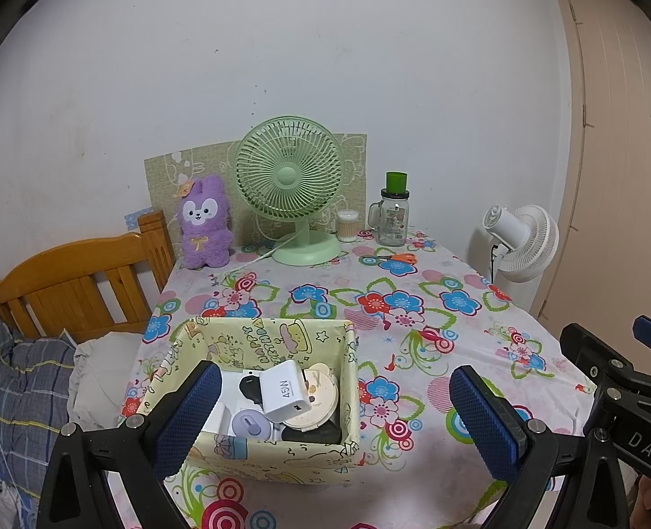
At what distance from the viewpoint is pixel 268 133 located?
458 millimetres

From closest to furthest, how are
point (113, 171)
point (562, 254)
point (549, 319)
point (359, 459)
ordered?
1. point (359, 459)
2. point (113, 171)
3. point (562, 254)
4. point (549, 319)

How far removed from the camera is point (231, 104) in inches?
22.40

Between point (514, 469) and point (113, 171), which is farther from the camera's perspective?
point (113, 171)

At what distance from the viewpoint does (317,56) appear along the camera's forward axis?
55.8cm

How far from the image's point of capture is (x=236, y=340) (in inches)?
11.95

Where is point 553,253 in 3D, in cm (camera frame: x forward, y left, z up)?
(64.8, -71.4, 5.1)

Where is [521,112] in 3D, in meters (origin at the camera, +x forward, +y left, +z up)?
(0.740, -0.740, 0.606)

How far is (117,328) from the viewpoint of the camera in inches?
26.95

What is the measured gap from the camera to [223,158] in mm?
626

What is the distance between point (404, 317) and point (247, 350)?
26.1 cm

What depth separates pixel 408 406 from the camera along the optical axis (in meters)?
0.288

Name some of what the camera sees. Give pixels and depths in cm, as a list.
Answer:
- green desk fan (290,195): 50.6 cm
- purple plush (205,223): 58.9 cm
- round cream case (317,404): 25.7 cm
- cotton-swab jar (347,224): 71.0 cm
- yellow patterned box (286,460): 16.5 cm

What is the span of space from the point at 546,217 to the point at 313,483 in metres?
0.946

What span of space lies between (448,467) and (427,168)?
784mm

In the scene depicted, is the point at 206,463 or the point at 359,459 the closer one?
the point at 206,463

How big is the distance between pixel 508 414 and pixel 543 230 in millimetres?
893

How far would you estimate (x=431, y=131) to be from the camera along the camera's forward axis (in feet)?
2.371
